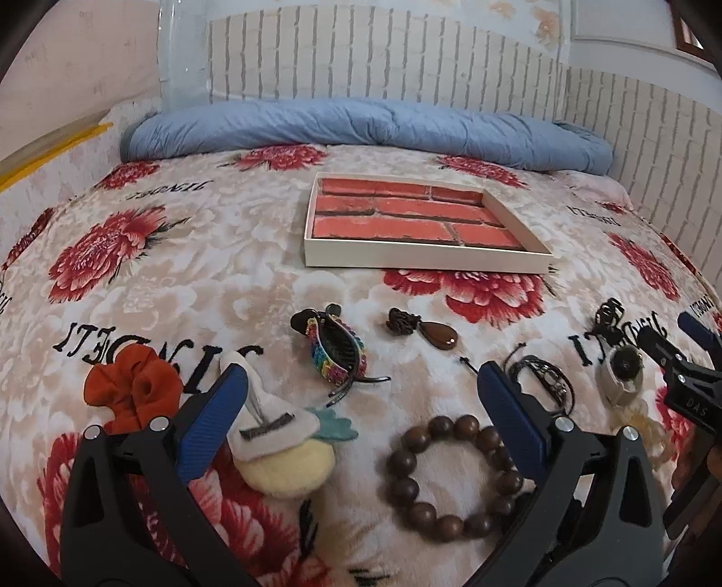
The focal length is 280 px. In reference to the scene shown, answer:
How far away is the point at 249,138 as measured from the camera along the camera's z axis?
2.434ft

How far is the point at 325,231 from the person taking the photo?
1.205 feet

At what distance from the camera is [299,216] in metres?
0.398

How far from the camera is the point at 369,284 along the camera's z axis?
11.72 inches

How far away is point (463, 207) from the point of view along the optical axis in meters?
0.485

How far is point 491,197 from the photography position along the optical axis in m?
0.476

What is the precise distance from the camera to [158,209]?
0.413 metres

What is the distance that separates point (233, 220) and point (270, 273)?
158 millimetres

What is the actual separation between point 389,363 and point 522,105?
155.6 cm

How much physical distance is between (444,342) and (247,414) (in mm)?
174

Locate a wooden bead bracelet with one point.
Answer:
[452,478]

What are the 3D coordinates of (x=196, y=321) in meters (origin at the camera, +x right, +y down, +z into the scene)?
(-0.157, 0.033, 0.233)

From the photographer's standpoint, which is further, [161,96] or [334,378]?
[161,96]

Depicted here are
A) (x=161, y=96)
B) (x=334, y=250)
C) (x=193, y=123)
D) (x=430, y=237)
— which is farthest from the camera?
(x=161, y=96)

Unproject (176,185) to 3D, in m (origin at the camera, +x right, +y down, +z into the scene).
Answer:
(-0.432, -0.240, 0.519)

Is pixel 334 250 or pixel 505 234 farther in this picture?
pixel 505 234

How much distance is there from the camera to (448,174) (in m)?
0.636

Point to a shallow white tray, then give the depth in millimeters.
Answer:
[424,260], 312 millimeters

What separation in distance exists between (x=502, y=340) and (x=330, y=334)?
0.167 m
